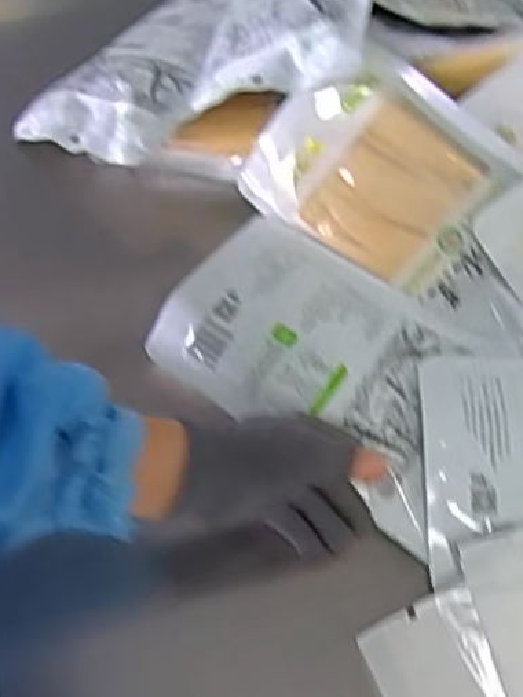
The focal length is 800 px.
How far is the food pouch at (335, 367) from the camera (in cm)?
57.5
